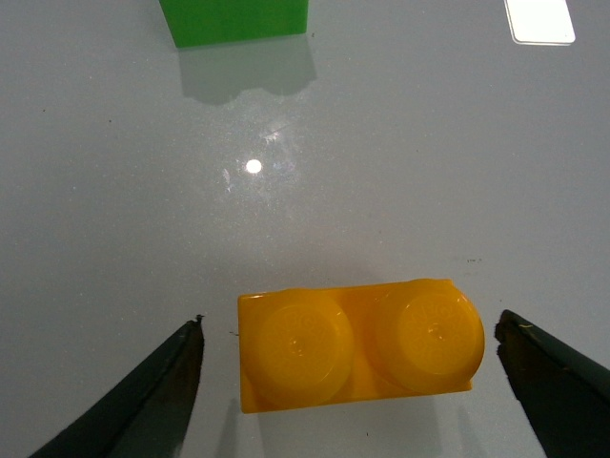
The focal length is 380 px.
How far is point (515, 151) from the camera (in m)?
0.175
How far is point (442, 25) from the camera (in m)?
0.196
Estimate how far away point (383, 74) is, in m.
0.184
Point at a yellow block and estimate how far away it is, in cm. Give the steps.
Location: (318, 347)
Edge pixels: (240, 354), (483, 329)
Size in pixels = √((483 − 240)² + (354 − 329)²) = 244 px
Physical size ≈ 5.7 cm
Distance from the camera = focal length × physical size / size in pixels = 380 × 5.7 / 244 = 8.9 cm
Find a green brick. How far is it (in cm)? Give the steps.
Location: (197, 23)
Edge pixels: (168, 23), (306, 23)
Size in pixels = 306 − 168 = 138 px
Physical size ≈ 6.3 cm
Distance from the camera = focal length × physical size / size in pixels = 380 × 6.3 / 138 = 17.3 cm
